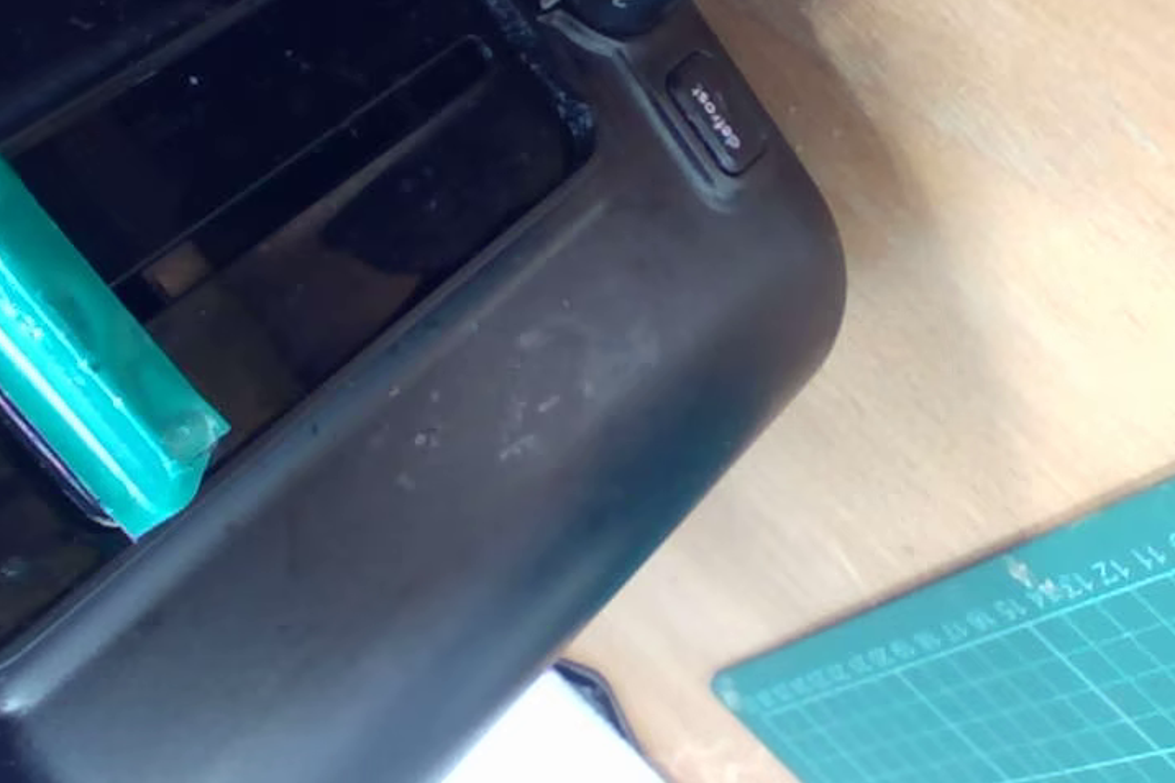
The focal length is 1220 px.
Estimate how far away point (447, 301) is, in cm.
19.5
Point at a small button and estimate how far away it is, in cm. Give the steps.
Position in the image: (713, 97)
Endpoints: (685, 62), (756, 160)
Apparent span = sqrt((756 - 685)^2 + (160 - 62)^2) = 121 px
True span: about 2.2 cm
Depth = focal length * true span / apparent span = 1220 * 2.2 / 121 = 22.2 cm
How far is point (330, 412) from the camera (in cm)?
18.3
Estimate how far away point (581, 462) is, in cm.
20.6
